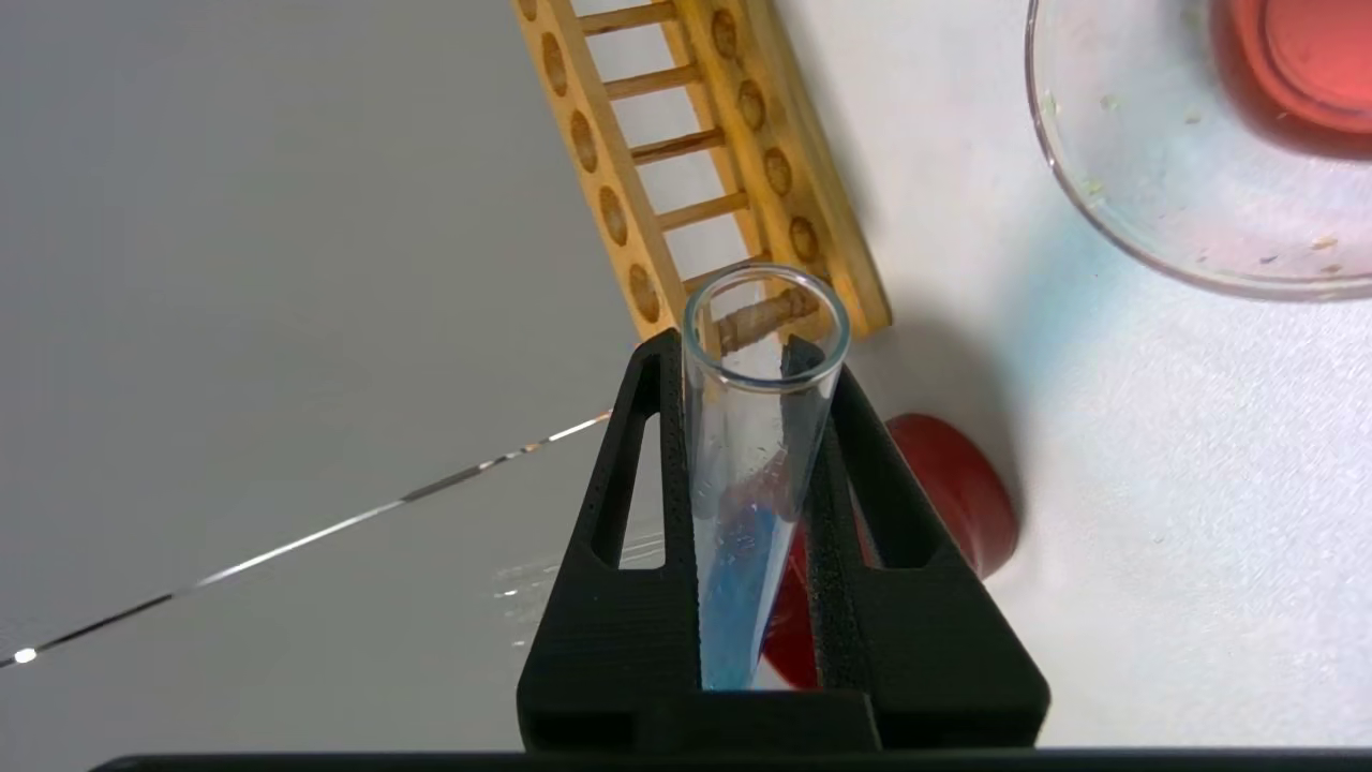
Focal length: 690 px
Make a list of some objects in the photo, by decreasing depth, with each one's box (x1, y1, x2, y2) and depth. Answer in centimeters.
1. wooden test tube rack: [512, 0, 891, 340], 27.4 cm
2. red cup: [762, 414, 1018, 688], 23.9 cm
3. clear glass bowl: [1026, 0, 1372, 300], 16.1 cm
4. red round container: [1211, 0, 1372, 154], 13.4 cm

